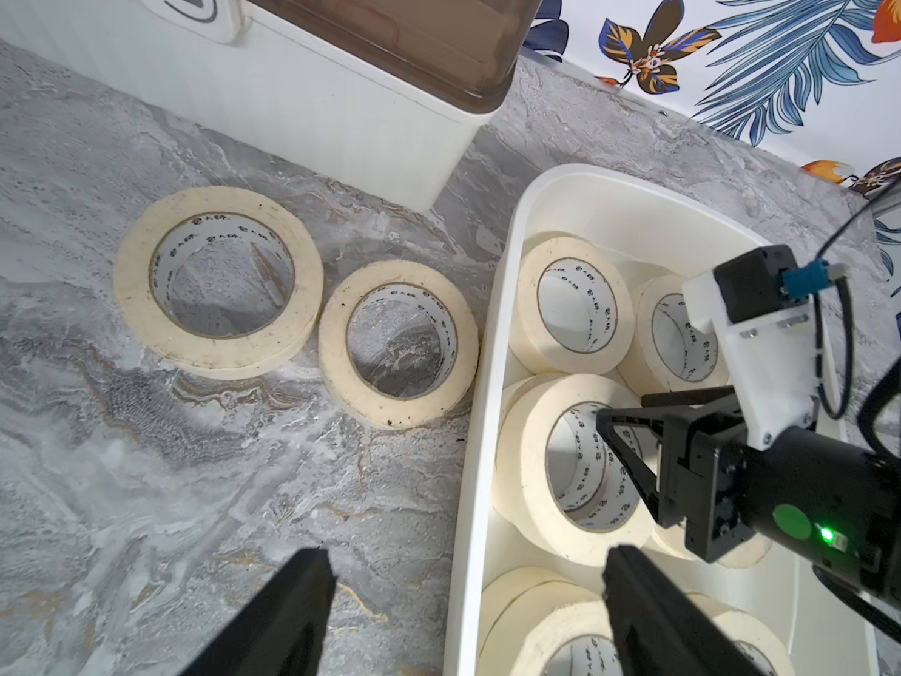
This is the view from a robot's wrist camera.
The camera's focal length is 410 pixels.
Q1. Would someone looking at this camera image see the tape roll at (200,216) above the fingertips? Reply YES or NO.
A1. YES

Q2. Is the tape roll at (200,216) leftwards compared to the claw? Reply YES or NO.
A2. YES

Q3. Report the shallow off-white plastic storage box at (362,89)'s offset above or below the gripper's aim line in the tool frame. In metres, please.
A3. up: 0.103 m

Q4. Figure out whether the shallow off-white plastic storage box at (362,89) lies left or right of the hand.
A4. left

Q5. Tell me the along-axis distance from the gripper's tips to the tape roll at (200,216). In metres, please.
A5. 0.205 m

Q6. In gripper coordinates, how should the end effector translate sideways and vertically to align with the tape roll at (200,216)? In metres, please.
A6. left: 0.171 m, up: 0.037 m

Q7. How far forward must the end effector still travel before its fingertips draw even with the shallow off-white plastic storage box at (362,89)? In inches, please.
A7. 8.2 in

